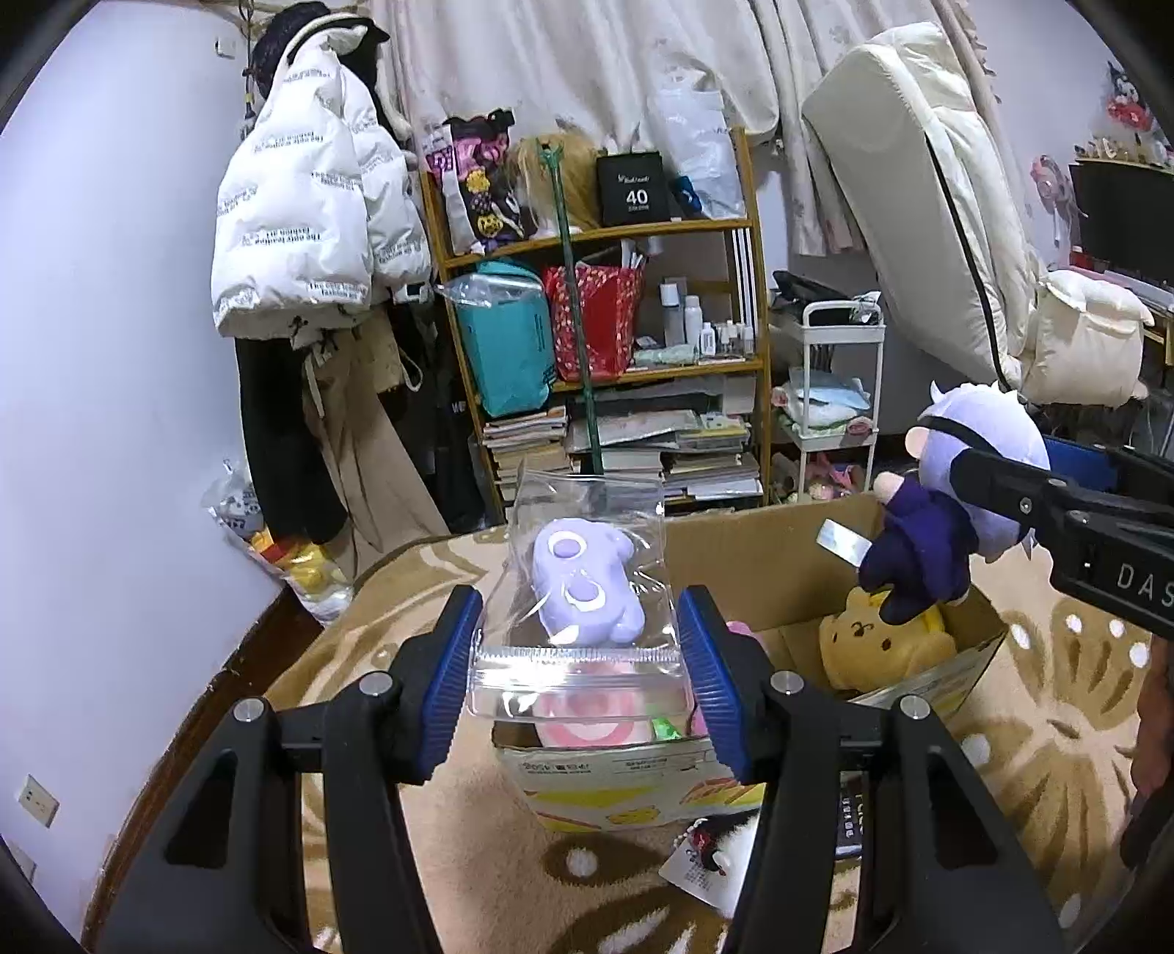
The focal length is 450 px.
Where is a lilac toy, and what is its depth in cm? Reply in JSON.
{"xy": [588, 604], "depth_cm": 11.4}
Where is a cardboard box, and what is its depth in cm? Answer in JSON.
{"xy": [764, 568], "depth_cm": 27.9}
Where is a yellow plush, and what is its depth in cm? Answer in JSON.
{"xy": [866, 654], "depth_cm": 20.6}
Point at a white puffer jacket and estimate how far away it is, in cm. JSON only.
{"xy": [320, 230], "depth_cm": 54.8}
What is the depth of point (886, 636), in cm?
19.9
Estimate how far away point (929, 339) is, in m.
0.742
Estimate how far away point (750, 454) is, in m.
1.087
